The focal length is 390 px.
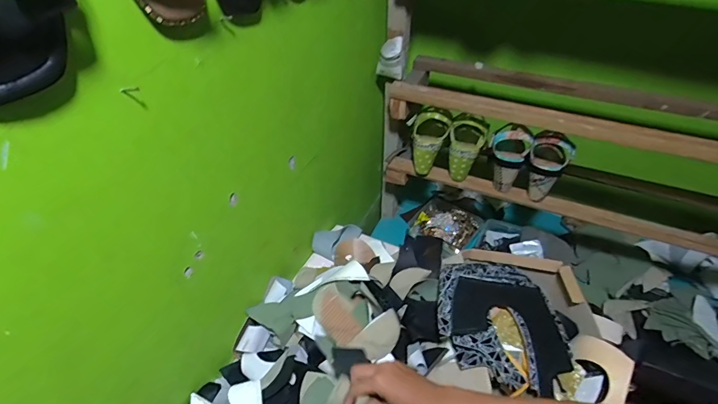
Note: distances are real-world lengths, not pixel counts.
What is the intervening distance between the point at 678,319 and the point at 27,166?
1203 mm

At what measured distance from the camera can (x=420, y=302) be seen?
730mm

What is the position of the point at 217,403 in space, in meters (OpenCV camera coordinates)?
(-0.222, 0.316, 0.617)

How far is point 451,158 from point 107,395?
730mm

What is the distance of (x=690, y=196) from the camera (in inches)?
36.09

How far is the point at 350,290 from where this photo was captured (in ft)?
2.234

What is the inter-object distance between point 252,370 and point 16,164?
50.1 cm

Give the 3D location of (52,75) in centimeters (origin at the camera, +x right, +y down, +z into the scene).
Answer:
(-23.0, -9.5, 29.5)

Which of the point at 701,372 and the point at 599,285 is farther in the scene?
the point at 599,285

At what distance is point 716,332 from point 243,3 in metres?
1.156

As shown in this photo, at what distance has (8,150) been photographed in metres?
0.295

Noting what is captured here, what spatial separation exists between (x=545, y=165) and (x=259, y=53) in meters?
0.614

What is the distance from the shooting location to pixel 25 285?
1.107ft

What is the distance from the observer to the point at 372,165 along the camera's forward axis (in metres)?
1.119

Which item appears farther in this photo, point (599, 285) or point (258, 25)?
point (599, 285)

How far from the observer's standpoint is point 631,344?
0.864m

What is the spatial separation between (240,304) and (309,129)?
0.345 meters

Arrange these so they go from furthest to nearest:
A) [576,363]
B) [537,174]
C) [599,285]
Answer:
1. [599,285]
2. [537,174]
3. [576,363]

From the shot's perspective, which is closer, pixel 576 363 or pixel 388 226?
pixel 576 363

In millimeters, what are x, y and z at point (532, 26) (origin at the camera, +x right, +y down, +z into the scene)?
(479, -485, 1087)

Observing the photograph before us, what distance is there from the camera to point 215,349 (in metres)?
0.653

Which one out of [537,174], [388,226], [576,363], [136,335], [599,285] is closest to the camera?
[136,335]

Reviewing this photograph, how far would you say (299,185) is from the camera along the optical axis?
74.2 centimetres
